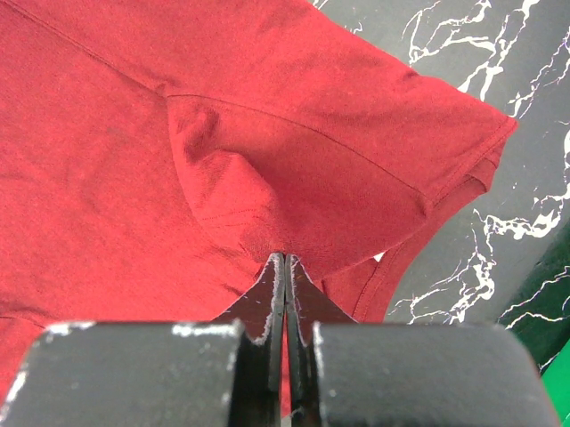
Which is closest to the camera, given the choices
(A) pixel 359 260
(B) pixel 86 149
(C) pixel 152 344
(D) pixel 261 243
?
(C) pixel 152 344

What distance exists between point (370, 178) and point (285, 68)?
10.5 centimetres

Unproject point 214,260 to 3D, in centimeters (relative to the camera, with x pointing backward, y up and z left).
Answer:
(-28.2, -3.5, 6.0)

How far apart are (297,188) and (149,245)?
0.417ft

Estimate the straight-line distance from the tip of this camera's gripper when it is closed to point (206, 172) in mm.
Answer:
120

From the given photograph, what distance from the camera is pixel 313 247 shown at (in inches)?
9.19

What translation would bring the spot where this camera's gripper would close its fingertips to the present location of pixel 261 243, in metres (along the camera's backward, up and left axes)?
(-0.061, 0.004, 0.015)

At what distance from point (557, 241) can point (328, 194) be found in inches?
8.06

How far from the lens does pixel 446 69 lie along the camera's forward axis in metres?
0.279

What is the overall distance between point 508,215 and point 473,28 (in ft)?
0.509

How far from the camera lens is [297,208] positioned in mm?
250

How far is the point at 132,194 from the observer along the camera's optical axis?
27.5 centimetres

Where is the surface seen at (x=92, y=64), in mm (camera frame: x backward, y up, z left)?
(-265, 117, 151)

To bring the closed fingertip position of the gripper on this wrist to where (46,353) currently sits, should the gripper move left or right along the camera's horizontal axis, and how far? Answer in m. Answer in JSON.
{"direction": "left", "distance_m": 0.021}

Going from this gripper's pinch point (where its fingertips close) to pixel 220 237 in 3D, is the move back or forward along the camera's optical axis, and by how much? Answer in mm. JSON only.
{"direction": "forward", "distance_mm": 82}

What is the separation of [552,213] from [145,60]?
0.352 m

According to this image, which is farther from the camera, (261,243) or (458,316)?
(458,316)

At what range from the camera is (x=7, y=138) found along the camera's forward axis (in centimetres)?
26.7

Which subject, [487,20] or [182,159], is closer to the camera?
[182,159]

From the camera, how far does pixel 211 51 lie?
0.262m

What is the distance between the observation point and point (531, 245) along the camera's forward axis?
293 millimetres

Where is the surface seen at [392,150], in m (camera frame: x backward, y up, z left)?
(-0.266, 0.051, -0.079)

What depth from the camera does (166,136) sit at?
272mm

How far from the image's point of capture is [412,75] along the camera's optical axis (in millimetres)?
261

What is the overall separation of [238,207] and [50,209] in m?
0.163

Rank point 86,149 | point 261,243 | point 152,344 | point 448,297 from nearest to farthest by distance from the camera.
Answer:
1. point 152,344
2. point 261,243
3. point 86,149
4. point 448,297
